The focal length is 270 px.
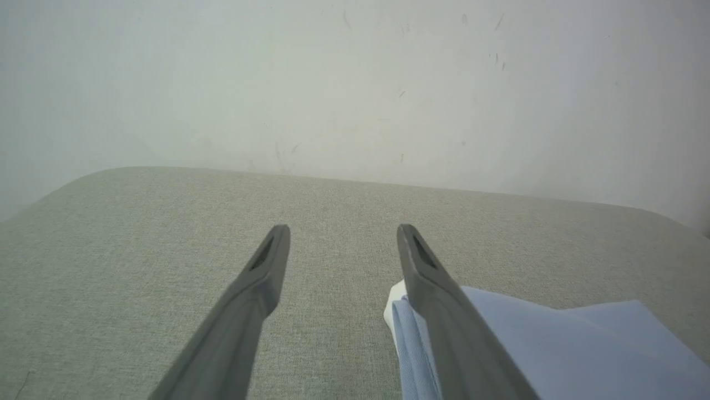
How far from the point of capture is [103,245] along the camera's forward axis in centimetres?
24.9

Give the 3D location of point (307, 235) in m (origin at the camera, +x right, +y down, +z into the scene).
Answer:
(-0.051, 0.025, 0.285)

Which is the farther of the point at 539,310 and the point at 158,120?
the point at 158,120

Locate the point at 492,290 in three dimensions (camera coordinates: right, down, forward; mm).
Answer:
(125, 72, 247)

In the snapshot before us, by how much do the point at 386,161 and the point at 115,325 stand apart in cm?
51.7

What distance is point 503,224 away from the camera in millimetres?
357

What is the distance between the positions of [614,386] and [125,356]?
32.9cm

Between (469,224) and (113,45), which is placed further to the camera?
(113,45)

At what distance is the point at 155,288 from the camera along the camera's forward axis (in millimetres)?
212

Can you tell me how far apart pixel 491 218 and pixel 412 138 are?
10.69 inches

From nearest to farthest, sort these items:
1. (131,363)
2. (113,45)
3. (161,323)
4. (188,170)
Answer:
(131,363) → (161,323) → (188,170) → (113,45)

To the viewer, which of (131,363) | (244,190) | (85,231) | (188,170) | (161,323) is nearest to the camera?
(131,363)

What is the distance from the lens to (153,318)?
0.191m

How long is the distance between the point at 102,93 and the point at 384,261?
637 mm

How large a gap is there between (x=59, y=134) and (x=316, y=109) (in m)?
0.550

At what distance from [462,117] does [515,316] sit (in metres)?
0.457

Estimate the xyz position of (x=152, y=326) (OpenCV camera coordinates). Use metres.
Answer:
(-0.143, 0.081, 0.185)

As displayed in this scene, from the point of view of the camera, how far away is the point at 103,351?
0.168 m

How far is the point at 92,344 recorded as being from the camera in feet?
0.561

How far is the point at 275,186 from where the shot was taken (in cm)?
38.8

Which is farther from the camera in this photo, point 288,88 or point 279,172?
point 279,172

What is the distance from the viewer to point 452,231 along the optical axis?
32.4 centimetres

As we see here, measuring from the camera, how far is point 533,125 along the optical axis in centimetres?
56.9
